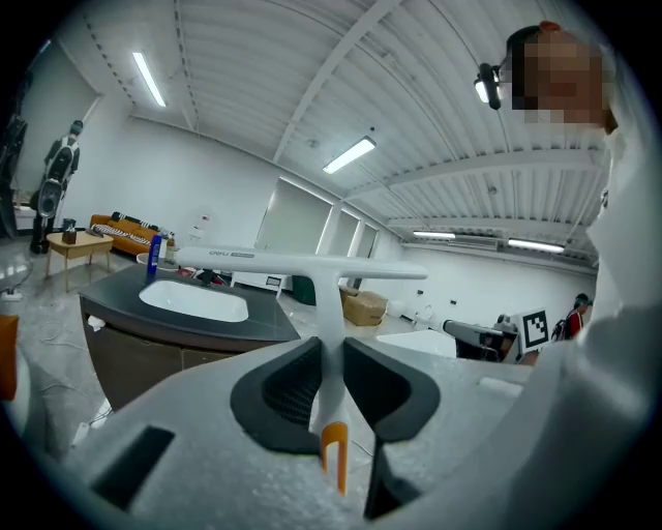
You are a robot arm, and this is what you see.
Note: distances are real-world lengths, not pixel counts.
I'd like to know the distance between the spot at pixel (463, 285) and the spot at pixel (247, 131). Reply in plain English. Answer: approx 6.53 meters
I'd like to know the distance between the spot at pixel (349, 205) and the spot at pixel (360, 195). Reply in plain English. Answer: approx 0.97 meters
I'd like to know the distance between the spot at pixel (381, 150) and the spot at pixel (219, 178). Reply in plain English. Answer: approx 3.11 meters
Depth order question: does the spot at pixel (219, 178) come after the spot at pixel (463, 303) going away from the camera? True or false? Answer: False.
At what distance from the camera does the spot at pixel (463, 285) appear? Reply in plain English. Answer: 3.77 meters.
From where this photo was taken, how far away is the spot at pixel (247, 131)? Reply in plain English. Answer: It's roughly 2.27 meters from the lens.
